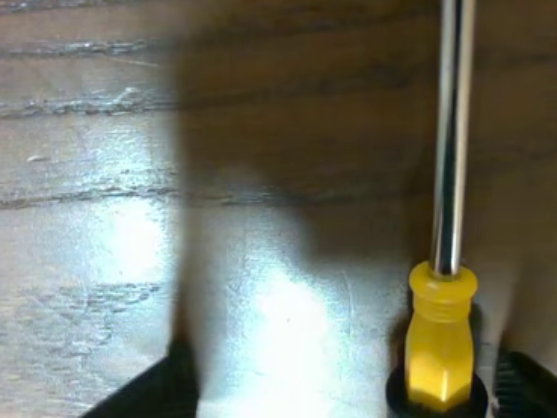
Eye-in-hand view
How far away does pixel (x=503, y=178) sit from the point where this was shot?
7.6 cm

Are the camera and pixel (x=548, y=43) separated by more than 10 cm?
no

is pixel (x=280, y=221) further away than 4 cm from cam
yes

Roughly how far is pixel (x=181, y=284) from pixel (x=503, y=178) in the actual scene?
5.8 cm

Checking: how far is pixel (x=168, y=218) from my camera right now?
8.5 cm

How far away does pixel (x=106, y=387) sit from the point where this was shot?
10.3 cm

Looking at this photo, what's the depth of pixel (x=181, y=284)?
9.0 cm

